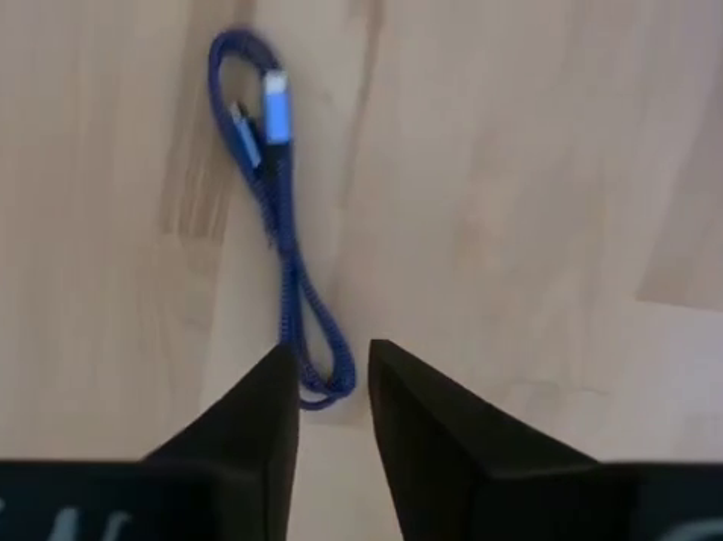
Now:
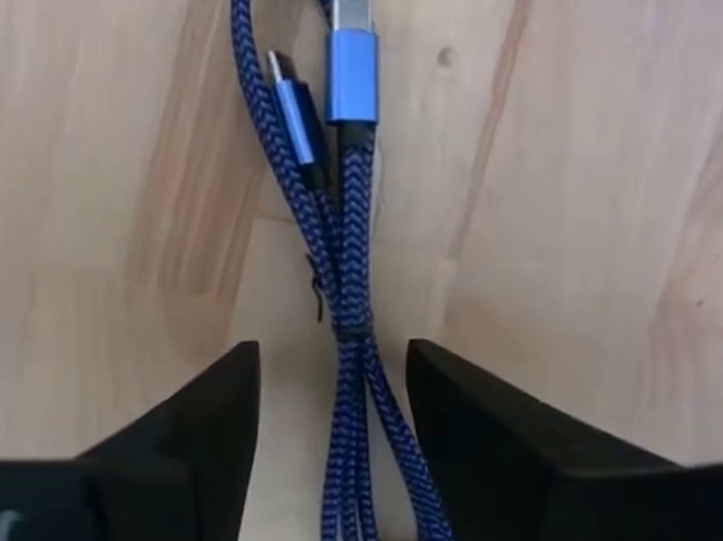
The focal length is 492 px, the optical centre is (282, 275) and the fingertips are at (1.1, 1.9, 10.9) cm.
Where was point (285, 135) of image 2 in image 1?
[243, 151]
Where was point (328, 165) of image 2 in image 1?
[269, 165]
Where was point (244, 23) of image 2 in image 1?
[217, 85]
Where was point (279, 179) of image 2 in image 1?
[242, 172]
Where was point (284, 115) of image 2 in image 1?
[242, 141]
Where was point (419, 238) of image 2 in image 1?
[321, 196]
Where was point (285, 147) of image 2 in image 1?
[244, 157]
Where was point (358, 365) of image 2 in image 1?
[292, 269]
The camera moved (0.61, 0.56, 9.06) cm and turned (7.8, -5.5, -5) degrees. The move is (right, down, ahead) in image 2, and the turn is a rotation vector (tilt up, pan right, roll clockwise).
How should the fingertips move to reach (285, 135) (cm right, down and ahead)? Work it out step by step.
Same point in image 1: (243, 151)
Lens distortion: small
Corrected for the turn = (243, 151) rotated by (-7.8, 5.5, 5) degrees = (298, 220)
Parallax in y = 220 - 135 = 85 px
Pixels from centre = 220 - 275 = -55 px
Depth = (focal length * move down - pixels from centre * move ahead) / parallax = (492 * 0.56 - (-55) * 9.06) / 85 = (275.52 - (-498.3)) / 85 = 773.82 / 85 = 9.1 cm
Right of the camera = (x - centre x) * depth / focal length = (285 - 282) * 9.1 / 492 = 0.1 cm
Down from the camera = (y - centre y) * depth / focal length = (135 - 275) * 9.1 / 492 = -2.6 cm
Offset = (right, down, depth) - fingertips = (0.1, -2.6, 9.1) - (1.1, 1.9, 10.9) = (-1.0, -4.5, -1.8) cm
Would the fingertips close on that exact spot? no
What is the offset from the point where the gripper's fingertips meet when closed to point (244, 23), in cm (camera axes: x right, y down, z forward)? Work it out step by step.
Same point in image 1: (217, 85)
Lens distortion: small
Corrected for the turn = (217, 85) rotated by (-7.8, 5.5, 5) degrees = (279, 157)
Parallax in y = 157 - 23 = 134 px
Pixels from centre = 157 - 275 = -118 px
Depth = (focal length * move down - pixels from centre * move ahead) / parallax = (492 * 0.56 - (-118) * 9.06) / 134 = (275.52 - (-1069.08)) / 134 = 1344.6 / 134 = 10.0 cm
Right of the camera = (x - centre x) * depth / focal length = (244 - 282) * 10.0 / 492 = -0.8 cm
Down from the camera = (y - centre y) * depth / focal length = (23 - 275) * 10.0 / 492 = -5.1 cm
Offset = (right, down, depth) - fingertips = (-0.8, -5.1, 10.0) - (1.1, 1.9, 10.9) = (-1.9, -7.0, -0.9) cm
Would the fingertips close on that exact spot? no
